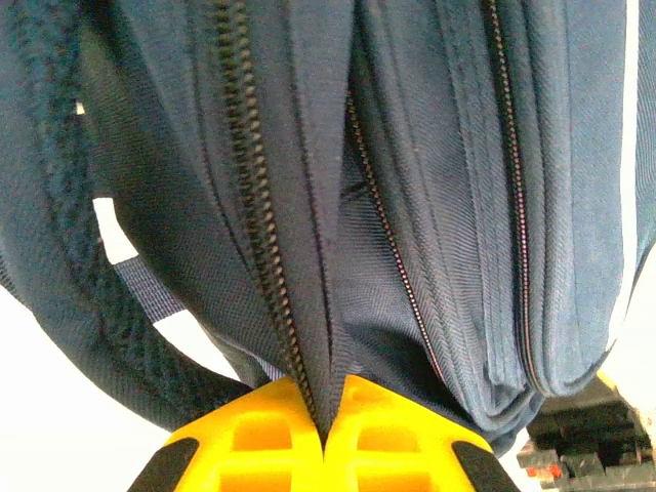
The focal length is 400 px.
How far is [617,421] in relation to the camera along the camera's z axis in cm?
24.1

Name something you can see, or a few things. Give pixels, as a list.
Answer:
- dark zipper (251, 205)

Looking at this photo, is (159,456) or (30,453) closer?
(159,456)

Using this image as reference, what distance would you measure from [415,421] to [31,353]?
0.711ft

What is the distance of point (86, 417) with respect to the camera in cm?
23.5

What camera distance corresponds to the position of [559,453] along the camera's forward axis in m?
0.236

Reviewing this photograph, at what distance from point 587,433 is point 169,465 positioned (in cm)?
28.2

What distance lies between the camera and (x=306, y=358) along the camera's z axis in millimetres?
70

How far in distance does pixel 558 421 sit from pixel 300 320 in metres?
0.266

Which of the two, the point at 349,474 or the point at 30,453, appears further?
the point at 30,453

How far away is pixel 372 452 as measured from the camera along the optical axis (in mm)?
60

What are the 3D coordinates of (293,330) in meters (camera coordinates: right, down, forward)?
(-0.005, 0.014, 0.068)

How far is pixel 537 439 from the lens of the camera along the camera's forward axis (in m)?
0.263

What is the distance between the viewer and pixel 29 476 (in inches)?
9.15

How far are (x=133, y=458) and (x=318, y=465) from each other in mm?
263

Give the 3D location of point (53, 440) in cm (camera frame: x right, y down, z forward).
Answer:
(-15.5, 11.0, 23.1)

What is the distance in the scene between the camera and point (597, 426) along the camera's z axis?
247 mm
